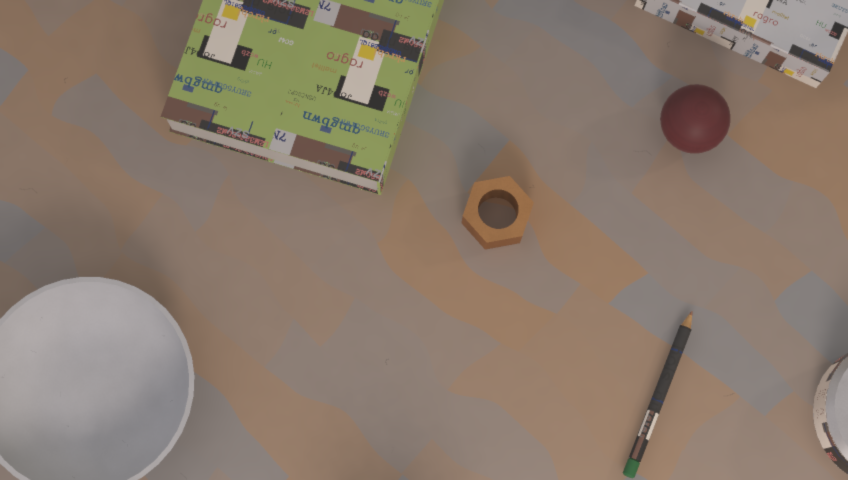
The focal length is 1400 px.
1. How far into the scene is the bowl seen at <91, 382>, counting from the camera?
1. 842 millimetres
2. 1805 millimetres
1
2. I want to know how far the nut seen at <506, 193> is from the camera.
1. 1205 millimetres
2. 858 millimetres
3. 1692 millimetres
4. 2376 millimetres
2
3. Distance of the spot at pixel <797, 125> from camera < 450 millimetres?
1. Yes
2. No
2
